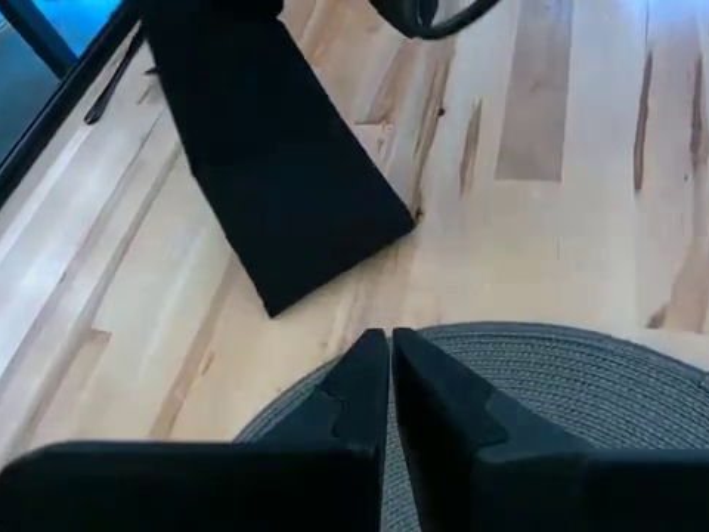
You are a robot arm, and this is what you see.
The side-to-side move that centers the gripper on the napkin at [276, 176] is 56 mm left.
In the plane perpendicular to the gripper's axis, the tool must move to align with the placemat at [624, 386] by 148 mm right and 90 mm down.
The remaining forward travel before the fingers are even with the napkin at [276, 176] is 298 mm.
